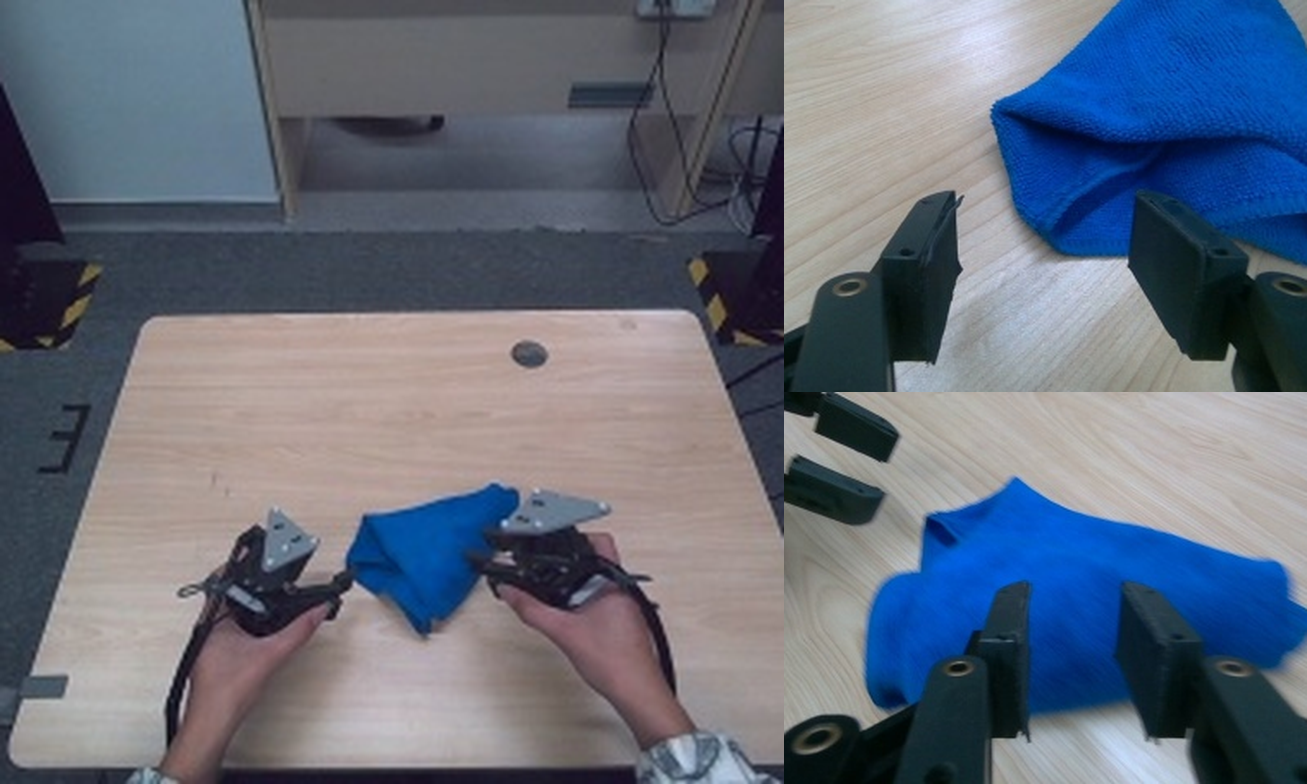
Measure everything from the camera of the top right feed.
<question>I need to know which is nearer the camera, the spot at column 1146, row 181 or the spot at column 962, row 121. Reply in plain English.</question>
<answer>I'd say the spot at column 1146, row 181.</answer>
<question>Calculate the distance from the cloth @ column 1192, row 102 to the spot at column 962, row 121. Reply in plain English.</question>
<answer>Around 103 mm, point to point.</answer>
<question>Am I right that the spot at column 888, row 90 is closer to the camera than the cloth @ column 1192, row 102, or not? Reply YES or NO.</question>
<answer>NO</answer>
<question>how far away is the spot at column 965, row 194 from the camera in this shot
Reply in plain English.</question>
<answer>The camera is 159 mm from the spot at column 965, row 194.</answer>
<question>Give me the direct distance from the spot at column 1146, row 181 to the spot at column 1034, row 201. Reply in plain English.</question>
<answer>Close to 46 mm.</answer>
